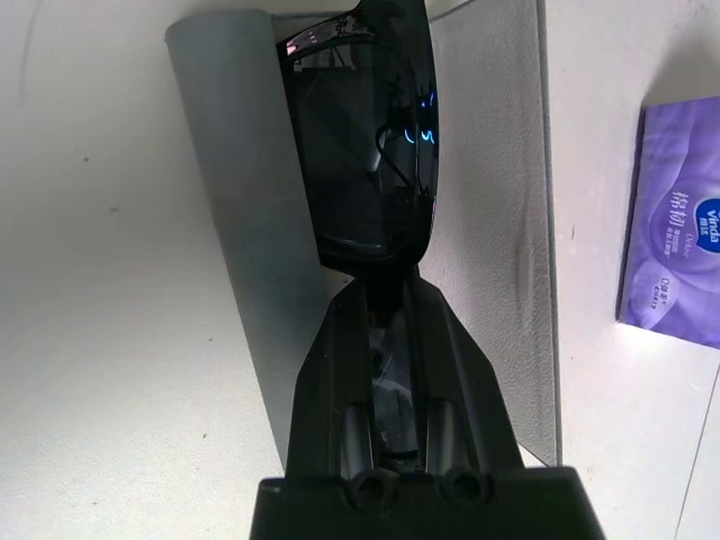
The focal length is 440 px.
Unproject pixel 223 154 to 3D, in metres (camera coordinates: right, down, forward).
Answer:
(-0.034, -0.030, 0.116)

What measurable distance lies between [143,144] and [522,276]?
0.398ft

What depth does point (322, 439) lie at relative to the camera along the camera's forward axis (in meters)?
0.077

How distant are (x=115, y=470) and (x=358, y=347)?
0.096 meters

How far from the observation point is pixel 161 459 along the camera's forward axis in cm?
14.2

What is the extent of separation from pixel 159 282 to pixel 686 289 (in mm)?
240

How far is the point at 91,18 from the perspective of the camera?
0.115 m

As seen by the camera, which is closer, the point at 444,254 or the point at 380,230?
the point at 380,230

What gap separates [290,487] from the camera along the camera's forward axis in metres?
0.063

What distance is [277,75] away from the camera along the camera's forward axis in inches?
4.46

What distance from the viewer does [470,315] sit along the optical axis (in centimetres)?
17.0

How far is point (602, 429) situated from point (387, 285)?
0.219 m

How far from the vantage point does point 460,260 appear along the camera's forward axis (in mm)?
168

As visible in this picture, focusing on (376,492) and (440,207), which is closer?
(376,492)

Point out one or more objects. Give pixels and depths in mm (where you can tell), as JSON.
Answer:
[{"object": "black sunglasses", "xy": [365, 156], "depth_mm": 118}, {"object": "grey glasses case", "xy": [243, 225]}]

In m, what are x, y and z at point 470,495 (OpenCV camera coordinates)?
(0.016, 0.032, 0.062)

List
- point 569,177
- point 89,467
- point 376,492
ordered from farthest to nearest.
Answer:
point 569,177, point 89,467, point 376,492

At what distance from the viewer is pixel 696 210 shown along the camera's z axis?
211mm
